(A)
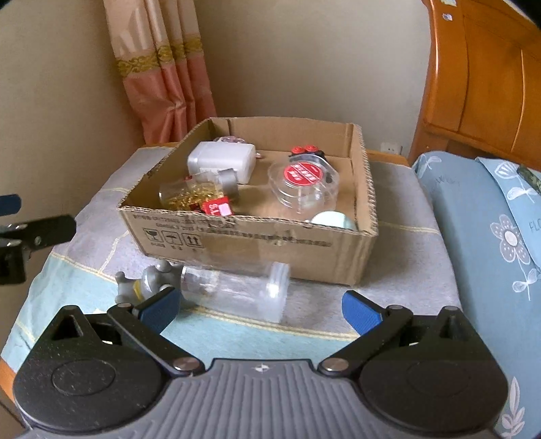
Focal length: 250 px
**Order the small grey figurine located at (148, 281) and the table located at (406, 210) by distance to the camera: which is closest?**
small grey figurine

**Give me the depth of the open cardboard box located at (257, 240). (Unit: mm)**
215

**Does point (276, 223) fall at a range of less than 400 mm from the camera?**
Yes

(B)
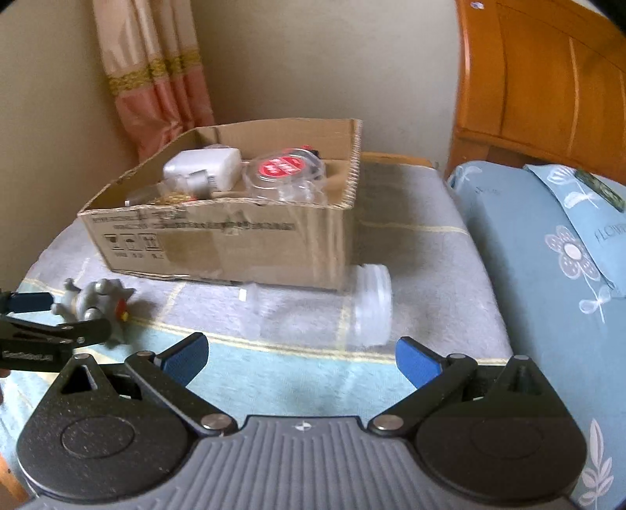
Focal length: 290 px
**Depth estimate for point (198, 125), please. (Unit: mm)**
684

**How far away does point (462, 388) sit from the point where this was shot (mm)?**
71

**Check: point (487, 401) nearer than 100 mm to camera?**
Yes

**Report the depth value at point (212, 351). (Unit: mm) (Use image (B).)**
198

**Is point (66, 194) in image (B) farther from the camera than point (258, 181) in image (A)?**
Yes

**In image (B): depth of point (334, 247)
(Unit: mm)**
193

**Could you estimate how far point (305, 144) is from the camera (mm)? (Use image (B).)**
384

